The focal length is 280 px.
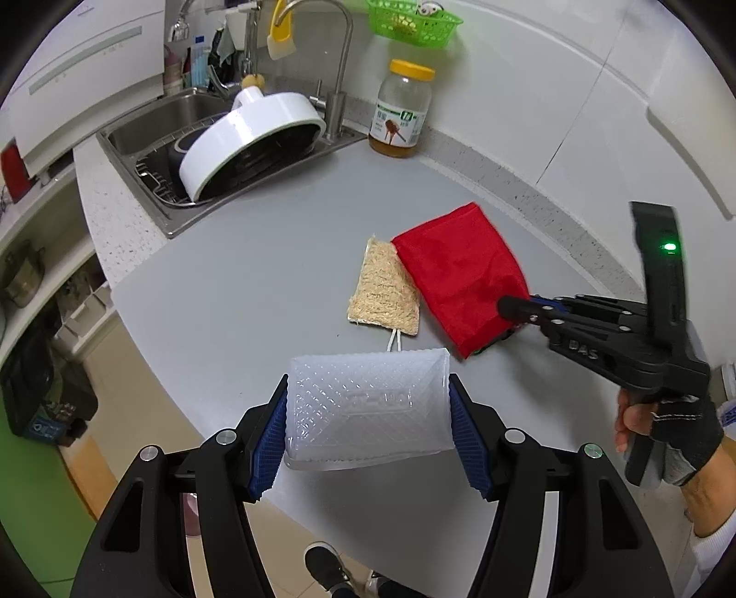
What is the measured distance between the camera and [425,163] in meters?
0.46

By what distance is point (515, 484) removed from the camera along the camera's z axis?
52mm

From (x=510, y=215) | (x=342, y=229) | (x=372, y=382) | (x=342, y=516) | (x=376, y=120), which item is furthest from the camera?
(x=510, y=215)

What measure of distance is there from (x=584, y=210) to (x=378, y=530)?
1.741ft

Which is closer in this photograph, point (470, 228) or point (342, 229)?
point (470, 228)

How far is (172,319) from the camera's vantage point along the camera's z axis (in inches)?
8.64

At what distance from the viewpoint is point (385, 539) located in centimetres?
16.5

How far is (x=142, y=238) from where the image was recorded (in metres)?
0.26

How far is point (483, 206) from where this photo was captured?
16.55 inches

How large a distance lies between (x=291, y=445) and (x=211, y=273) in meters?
0.23

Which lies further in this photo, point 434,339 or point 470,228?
point 434,339

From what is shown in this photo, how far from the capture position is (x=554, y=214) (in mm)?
396

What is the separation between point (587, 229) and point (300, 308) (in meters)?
0.48

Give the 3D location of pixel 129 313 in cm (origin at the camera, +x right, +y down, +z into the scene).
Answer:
(-24.5, 0.3, 20.8)

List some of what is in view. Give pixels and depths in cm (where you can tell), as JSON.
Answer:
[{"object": "clear textured plastic box", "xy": [368, 407]}, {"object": "sink", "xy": [152, 124]}, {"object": "red cloth", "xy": [460, 271], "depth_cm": 24.3}, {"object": "honey jar", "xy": [403, 110], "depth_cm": 36.0}]

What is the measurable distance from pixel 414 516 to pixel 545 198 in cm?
49.0

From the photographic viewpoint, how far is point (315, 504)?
0.564ft

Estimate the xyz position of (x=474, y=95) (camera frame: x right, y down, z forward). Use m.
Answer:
(0.174, -0.363, 0.350)
